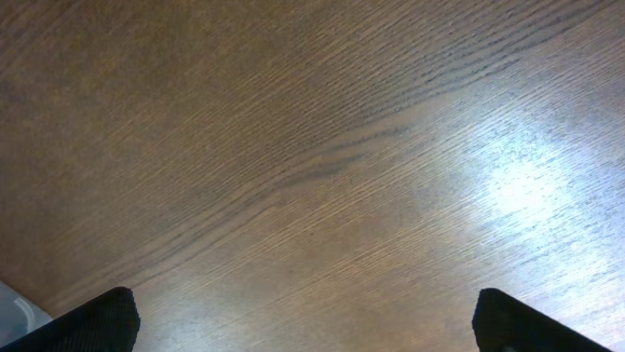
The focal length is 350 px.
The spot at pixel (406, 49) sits 8.3 inches from the camera.
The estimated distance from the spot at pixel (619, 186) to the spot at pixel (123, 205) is 14.0 inches.
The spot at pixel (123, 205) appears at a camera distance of 9.7 inches.
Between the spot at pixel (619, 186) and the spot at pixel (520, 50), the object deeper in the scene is the spot at pixel (619, 186).
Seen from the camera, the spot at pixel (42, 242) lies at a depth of 10.2 inches.
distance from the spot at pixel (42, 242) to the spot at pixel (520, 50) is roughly 14.1 inches
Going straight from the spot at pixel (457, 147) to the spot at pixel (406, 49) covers 3.0 inches.
